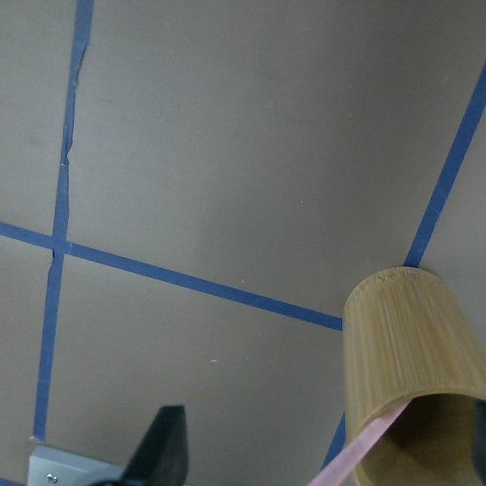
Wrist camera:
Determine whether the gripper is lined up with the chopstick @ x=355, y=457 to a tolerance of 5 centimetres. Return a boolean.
True

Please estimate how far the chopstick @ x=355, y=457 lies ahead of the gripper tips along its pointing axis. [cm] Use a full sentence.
Counting only the direction the gripper points, the chopstick @ x=355, y=457 is ahead of the jaw tips by 1.2 centimetres.

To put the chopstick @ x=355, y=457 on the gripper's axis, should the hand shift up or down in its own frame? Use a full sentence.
For pointing at the chopstick @ x=355, y=457, the required vertical shift in the gripper's frame is down.

